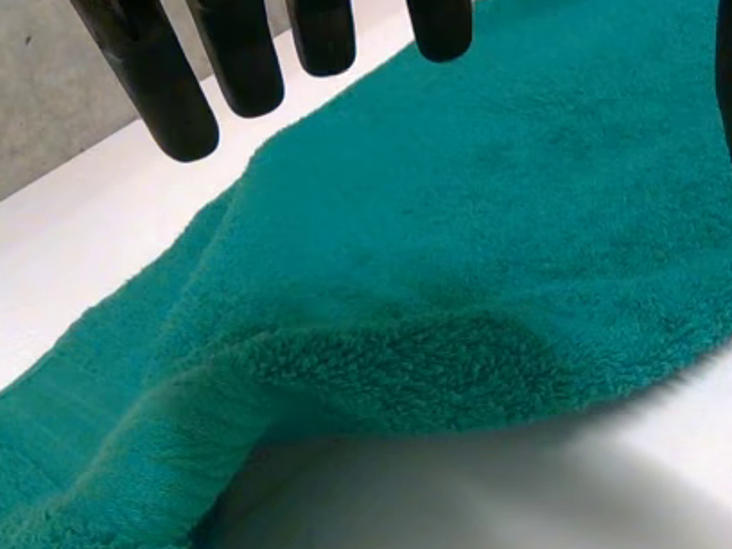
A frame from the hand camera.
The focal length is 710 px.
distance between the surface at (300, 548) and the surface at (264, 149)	0.26 meters
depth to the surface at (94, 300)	0.39 meters
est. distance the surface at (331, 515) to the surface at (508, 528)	0.05 meters
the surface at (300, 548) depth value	0.19 meters
